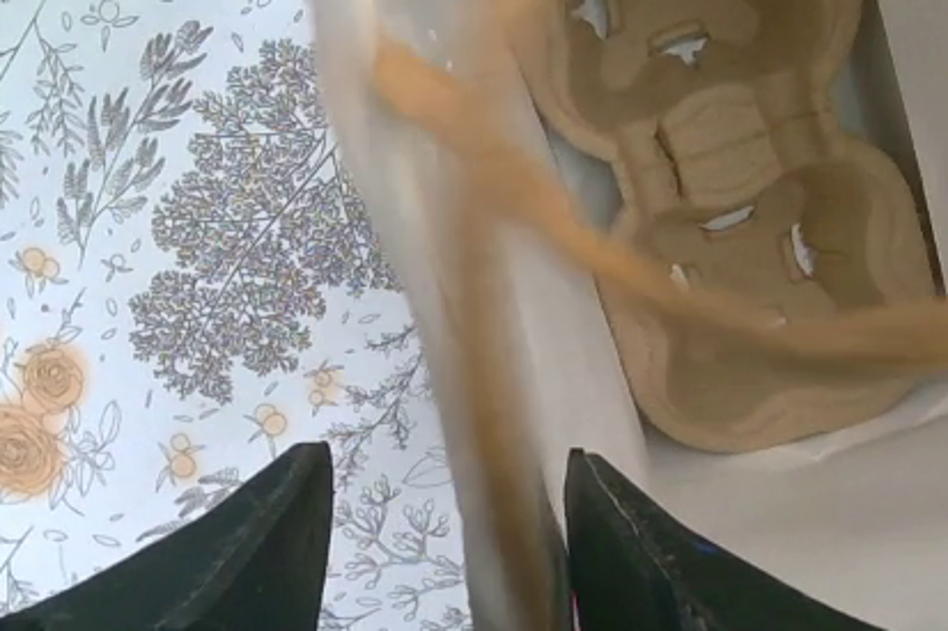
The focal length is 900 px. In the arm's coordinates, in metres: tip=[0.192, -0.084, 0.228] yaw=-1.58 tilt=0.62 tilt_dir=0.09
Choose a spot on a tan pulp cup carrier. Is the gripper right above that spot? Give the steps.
Tan pulp cup carrier: pixel (751, 191)
Going straight down, the gripper lands at: (494, 266)
Offset right in the image: about 0.091 m
Offset up in the image: about 0.033 m
Image right, in the arm's axes = (cos(yaw), sin(yaw)) = (cos(-1.58), sin(-1.58)) = (-0.009, -1.000)
Image up, in the arm's axes = (-sin(yaw), cos(yaw)) = (1.000, -0.009)
Move = offset right * image right + offset up * image up = 0.091 * (-0.009, -1.000) + 0.033 * (1.000, -0.009) = (0.032, -0.091) m
Goal = tip + move = (0.192, -0.084) + (0.032, -0.091) = (0.224, -0.175) m
Length of the move = sqrt(0.032^2 + (-0.091)^2) = 0.096 m
Lined up (within 0.02 m)? 0.096 >= 0.02, so no
